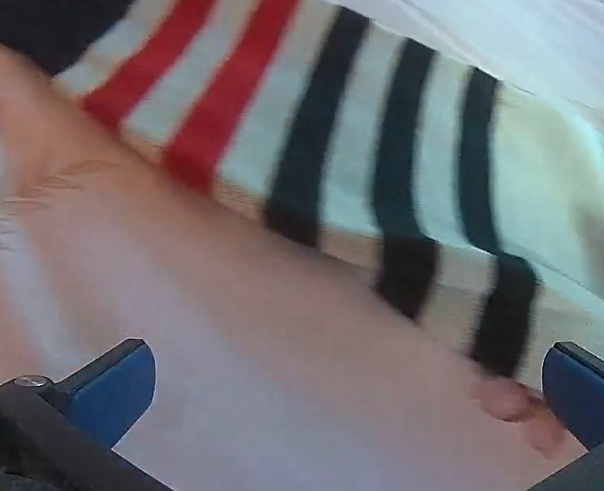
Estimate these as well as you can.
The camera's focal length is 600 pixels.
depth at pixel 224,329 (centimeters)	16
real distance pixel 386,21 to pixel 233,309 (centimeters)	16
camera range to pixel 34,270 (centimeters)	15
pixel 386,21 to pixel 233,309 depth separation (centimeters)	9
pixel 49,26 depth from viewpoint (centimeters)	19
range to pixel 388,351 (centimeters)	17
3D distance between pixel 285,266 and pixel 224,329 (centimeters)	3
3D distance between pixel 388,351 and pixel 49,26 (centimeters)	16
